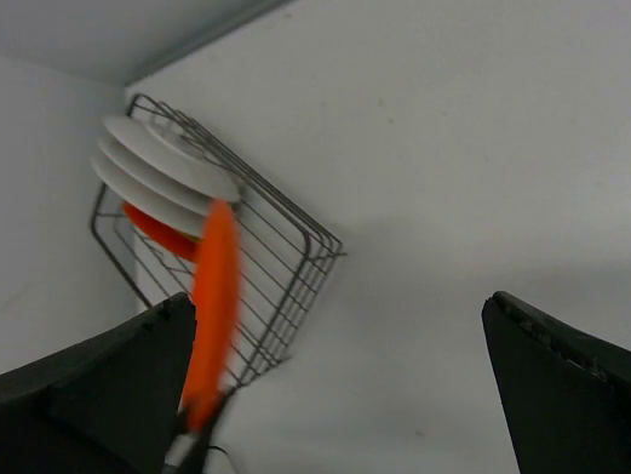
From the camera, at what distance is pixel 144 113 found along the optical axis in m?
0.904

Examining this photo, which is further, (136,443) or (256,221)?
(256,221)

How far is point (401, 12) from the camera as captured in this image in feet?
1.830

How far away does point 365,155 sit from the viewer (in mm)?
592

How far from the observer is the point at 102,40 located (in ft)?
2.736

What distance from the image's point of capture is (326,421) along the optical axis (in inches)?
24.91

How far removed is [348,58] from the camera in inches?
23.83

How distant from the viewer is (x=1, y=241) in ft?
2.741

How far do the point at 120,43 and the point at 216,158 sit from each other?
0.295 metres

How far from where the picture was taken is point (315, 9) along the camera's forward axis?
0.639 metres

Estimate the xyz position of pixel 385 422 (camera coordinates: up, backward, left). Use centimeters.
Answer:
(-22.4, -57.6, -8.5)

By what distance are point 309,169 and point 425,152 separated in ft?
0.564

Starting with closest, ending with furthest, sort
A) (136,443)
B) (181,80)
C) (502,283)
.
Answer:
(136,443) → (502,283) → (181,80)

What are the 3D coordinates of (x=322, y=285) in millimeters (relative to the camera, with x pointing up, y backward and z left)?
(-64, -633, -10)

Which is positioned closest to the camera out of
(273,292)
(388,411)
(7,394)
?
(7,394)

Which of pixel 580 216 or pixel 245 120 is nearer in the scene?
pixel 580 216

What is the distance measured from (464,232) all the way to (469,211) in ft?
0.076

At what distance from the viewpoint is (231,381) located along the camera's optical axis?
744 millimetres

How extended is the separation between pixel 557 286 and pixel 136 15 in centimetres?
72.9

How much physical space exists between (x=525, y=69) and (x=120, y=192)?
475 mm

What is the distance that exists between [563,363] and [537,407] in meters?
0.019

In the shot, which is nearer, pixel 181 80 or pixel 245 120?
pixel 245 120

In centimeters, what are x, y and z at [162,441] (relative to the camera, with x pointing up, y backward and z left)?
(-5.2, -12.3, 3.8)
